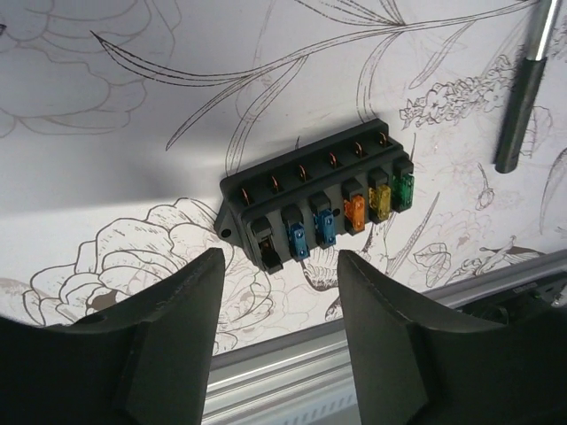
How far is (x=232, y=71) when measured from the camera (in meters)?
0.14

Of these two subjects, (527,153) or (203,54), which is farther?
(527,153)

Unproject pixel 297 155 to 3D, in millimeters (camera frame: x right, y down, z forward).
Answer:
(7, -29, 174)

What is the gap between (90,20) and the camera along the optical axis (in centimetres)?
11.5

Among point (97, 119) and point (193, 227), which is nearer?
point (97, 119)

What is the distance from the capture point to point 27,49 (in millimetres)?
113

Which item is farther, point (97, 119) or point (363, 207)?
point (363, 207)

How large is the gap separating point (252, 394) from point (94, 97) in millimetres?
257

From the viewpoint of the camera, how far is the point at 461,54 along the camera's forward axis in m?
0.19

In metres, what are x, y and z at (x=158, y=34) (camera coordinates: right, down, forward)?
(-0.046, -0.066, 0.125)

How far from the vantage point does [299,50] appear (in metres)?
0.15

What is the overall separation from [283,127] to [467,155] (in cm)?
14.6

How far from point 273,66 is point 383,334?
118 mm

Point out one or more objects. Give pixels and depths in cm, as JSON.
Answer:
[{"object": "fuse box", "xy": [320, 199], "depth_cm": 16.2}]

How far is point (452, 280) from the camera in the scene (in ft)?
1.10

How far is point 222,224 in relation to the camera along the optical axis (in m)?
0.17

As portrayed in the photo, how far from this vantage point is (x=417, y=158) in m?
0.22

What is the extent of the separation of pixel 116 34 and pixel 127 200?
2.66 inches
